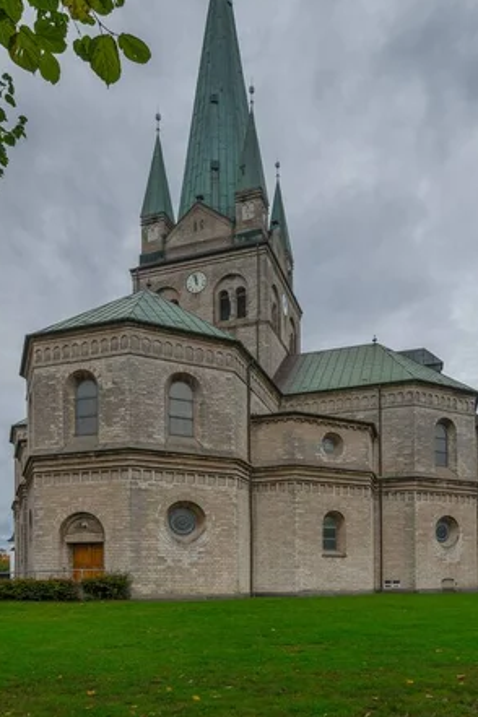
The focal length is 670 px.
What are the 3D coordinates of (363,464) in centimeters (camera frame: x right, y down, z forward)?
(595, 504, 3211)

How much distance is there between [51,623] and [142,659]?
6268mm

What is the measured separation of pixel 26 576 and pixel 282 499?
429 inches

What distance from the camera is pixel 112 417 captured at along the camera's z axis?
25586mm

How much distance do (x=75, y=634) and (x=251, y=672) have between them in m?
5.79

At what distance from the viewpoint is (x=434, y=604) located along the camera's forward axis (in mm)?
23261

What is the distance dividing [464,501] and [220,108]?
2957 centimetres

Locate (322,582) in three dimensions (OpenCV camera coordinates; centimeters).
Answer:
(365, 974, 2941)

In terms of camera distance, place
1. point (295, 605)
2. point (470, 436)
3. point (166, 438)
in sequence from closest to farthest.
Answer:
point (295, 605), point (166, 438), point (470, 436)

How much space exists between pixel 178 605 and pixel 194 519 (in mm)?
5056

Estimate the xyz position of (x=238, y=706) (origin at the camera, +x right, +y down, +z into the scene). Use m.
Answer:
(-0.01, 4.09, 8.03)

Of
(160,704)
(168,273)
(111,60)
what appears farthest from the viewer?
(168,273)

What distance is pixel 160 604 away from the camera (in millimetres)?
22257

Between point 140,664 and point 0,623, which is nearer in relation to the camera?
point 140,664

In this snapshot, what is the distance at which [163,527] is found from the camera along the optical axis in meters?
25.2

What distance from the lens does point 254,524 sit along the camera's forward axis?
2968 centimetres

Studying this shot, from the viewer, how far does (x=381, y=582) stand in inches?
1278

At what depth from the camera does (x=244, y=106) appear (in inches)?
1845

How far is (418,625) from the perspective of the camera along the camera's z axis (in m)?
15.8

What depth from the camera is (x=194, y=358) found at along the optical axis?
27.5 meters

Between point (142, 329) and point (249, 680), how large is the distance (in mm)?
18124

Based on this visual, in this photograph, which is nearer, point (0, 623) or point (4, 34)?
point (4, 34)

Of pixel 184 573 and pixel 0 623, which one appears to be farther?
pixel 184 573
